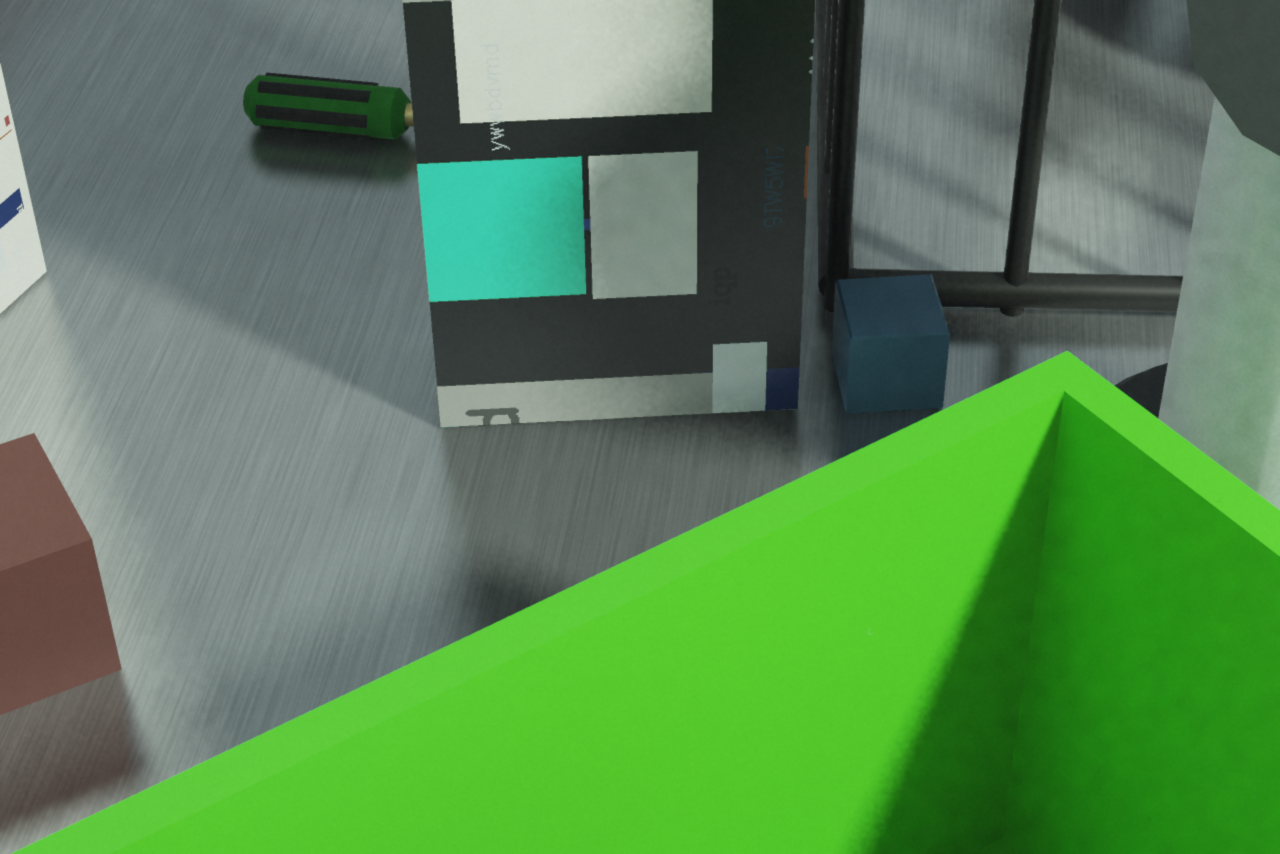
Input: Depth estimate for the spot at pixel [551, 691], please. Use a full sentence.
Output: In camera coordinates, the spot at pixel [551, 691] has a depth of 35.2 cm.
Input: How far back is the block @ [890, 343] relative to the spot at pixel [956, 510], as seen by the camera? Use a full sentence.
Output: Seen from the camera, the block @ [890, 343] lies further off than the spot at pixel [956, 510] by about 16.8 cm.
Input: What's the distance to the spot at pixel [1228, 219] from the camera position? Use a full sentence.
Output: In camera coordinates, the spot at pixel [1228, 219] has a depth of 44.2 cm.
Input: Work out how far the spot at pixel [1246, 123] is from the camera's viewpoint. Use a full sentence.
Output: Measured from the camera, the spot at pixel [1246, 123] is 40.3 cm away.
